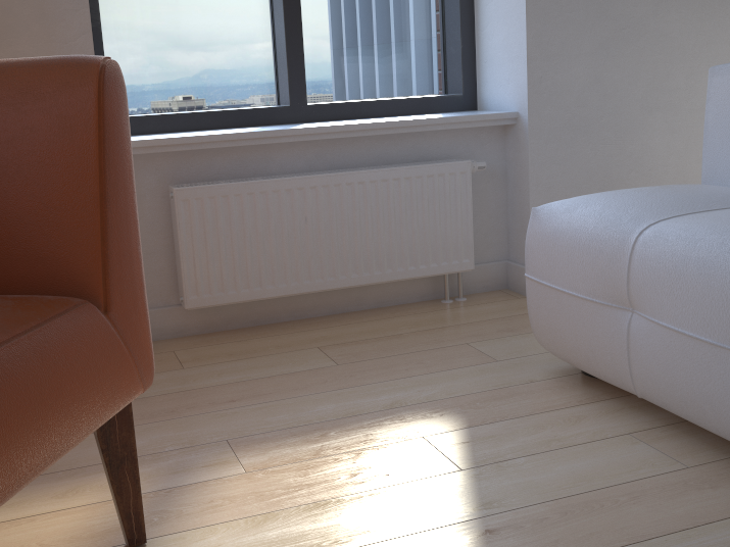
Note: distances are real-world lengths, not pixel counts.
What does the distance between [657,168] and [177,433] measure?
190cm

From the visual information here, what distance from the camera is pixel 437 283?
118 inches

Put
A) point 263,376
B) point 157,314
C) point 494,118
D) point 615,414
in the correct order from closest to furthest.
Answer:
point 615,414 → point 263,376 → point 157,314 → point 494,118

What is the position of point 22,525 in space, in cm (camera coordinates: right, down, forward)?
(-60, 44, 160)

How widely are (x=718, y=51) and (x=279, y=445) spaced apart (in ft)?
6.98

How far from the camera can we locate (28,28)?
2.30 m

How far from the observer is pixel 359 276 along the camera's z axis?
2.79 m

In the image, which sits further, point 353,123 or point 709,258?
point 353,123

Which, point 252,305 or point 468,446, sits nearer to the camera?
point 468,446

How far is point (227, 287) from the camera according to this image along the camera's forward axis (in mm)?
2653

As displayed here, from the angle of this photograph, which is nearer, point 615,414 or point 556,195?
point 615,414

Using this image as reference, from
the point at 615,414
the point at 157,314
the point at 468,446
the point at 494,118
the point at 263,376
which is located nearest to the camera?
the point at 468,446

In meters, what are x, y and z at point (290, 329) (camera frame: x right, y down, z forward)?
(-0.23, 0.17, 2.75)

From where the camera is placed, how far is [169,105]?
2.91 meters

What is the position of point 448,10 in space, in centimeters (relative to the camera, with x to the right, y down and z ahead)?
(29, -92, 315)

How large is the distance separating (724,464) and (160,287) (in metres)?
1.65

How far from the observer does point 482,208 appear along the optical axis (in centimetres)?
303

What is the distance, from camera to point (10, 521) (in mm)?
1615

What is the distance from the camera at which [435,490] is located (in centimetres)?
165

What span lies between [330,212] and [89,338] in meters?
1.50

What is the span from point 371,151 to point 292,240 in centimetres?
40

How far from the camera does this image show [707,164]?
234 cm

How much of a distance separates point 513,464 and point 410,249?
1.20m
